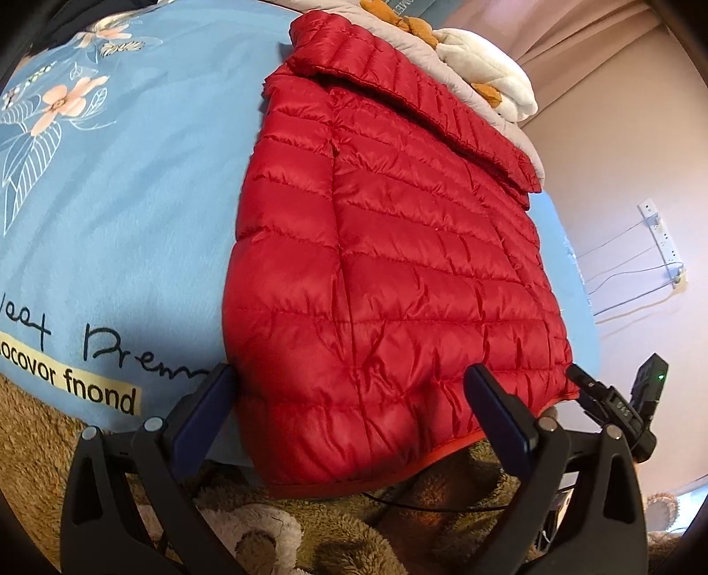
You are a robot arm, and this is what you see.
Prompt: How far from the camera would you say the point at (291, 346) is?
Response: 0.099m

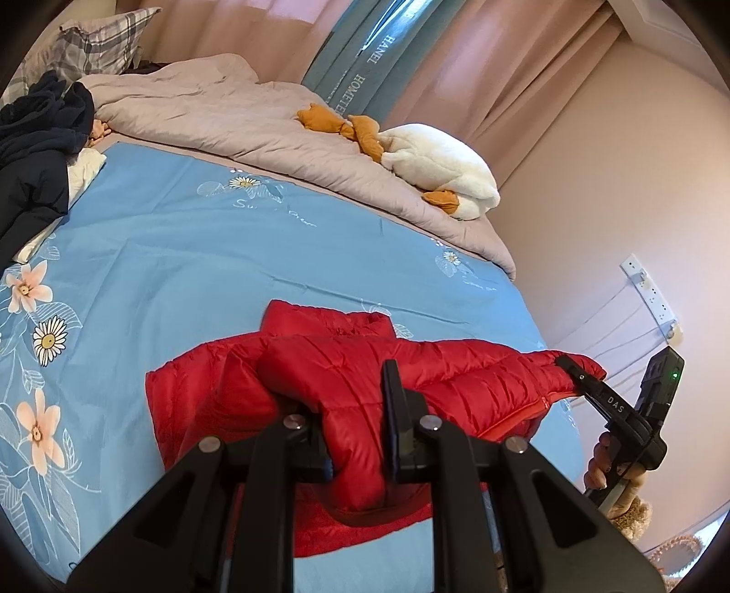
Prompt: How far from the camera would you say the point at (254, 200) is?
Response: 0.502m

